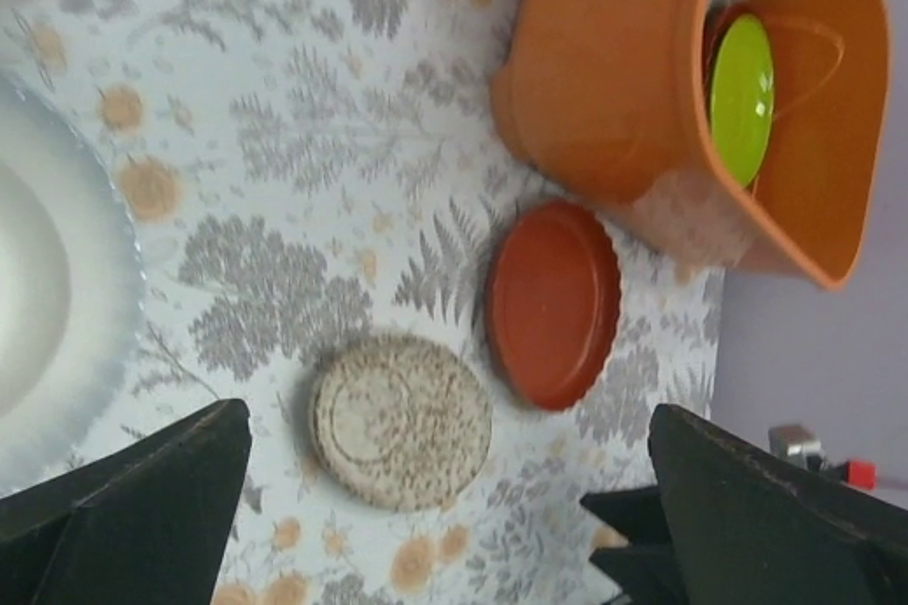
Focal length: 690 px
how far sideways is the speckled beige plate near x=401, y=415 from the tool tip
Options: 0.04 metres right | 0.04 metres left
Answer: 0.04 metres left
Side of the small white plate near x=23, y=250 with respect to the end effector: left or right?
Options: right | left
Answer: left
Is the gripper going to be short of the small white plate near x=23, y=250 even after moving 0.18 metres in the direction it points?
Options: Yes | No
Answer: No
